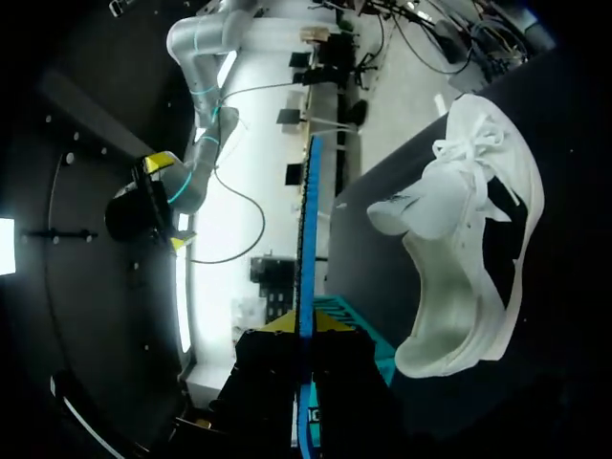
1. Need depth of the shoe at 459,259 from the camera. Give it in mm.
Depth: 107 millimeters.
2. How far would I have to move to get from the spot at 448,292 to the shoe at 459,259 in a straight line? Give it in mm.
72 millimeters
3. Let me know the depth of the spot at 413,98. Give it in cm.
Depth: 129.8 centimeters.
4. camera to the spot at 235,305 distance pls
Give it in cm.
It's roughly 302.1 centimeters from the lens.
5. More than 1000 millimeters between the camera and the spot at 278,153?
yes
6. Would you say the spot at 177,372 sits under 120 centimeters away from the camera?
no
